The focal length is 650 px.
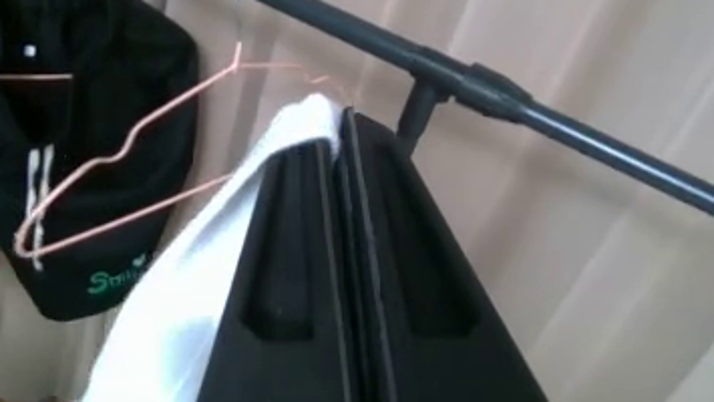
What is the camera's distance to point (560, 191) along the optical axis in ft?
2.545

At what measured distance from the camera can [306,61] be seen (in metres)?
0.806

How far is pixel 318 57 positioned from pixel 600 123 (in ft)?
1.087

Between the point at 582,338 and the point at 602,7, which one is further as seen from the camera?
the point at 582,338

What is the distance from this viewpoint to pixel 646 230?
0.741 meters

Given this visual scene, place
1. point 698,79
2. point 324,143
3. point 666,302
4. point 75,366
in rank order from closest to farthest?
point 324,143 → point 698,79 → point 666,302 → point 75,366

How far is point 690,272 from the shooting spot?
746 millimetres

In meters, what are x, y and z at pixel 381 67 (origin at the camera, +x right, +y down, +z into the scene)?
(0.027, -0.165, 0.801)

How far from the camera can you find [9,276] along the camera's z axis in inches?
46.93

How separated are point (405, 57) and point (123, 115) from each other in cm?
43.8

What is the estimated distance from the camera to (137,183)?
0.846 meters

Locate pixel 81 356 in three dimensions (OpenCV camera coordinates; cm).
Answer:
(-52.3, 29.6, 119.8)

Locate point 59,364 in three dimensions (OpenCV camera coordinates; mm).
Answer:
(-634, 349, 1339)

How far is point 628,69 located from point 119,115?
22.82 inches

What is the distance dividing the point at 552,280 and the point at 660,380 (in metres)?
0.163

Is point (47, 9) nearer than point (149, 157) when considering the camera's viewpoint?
Yes

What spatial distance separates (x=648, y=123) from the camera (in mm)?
685

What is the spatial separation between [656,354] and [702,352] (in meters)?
0.050

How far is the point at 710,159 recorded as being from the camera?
0.682 m

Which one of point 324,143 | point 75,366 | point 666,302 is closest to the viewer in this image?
point 324,143

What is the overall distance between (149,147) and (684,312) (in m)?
0.661

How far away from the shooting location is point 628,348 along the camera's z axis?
81.7 centimetres
